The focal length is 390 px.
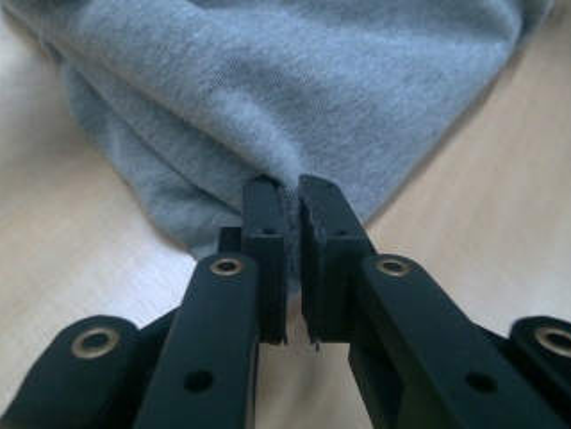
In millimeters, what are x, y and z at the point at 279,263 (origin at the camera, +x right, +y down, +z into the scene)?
(-1, 10, 80)

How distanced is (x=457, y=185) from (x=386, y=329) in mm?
98

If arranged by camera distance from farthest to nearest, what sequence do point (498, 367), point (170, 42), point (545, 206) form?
point (545, 206)
point (170, 42)
point (498, 367)

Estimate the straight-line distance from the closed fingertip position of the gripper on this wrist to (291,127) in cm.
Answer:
2.8

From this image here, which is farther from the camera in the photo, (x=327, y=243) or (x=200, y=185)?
(x=200, y=185)

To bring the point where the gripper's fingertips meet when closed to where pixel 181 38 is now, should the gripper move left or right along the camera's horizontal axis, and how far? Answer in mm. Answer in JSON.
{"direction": "left", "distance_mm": 30}

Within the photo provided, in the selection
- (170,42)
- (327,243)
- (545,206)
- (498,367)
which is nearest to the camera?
(498,367)

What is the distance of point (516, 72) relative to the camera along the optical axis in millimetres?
179

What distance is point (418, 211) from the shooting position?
0.132m

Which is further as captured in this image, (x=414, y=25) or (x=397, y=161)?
(x=414, y=25)

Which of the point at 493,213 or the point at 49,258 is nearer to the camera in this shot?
the point at 49,258

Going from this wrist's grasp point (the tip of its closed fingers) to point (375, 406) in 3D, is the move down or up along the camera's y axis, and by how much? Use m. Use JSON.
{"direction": "down", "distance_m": 0.032}

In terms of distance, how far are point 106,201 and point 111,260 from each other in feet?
0.062

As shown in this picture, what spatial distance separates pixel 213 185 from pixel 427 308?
0.224 feet

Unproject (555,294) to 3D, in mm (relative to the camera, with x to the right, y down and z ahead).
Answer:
(88, 26, 130)

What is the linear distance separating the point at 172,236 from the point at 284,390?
0.053m

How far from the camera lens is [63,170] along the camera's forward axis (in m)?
0.124

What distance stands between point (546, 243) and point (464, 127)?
50mm

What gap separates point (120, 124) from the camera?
12.4 centimetres

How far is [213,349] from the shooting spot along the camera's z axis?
0.055m

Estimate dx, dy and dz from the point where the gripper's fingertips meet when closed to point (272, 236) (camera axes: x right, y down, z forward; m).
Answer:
(-0.006, 0.003, -0.033)

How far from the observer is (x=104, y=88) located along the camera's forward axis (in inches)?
4.68

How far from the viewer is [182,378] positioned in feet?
0.164

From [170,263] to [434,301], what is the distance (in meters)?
0.074

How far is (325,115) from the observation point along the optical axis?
0.395 ft

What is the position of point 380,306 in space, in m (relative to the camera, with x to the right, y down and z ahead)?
(0.015, 0.015, 0.063)

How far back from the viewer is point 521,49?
7.31 inches
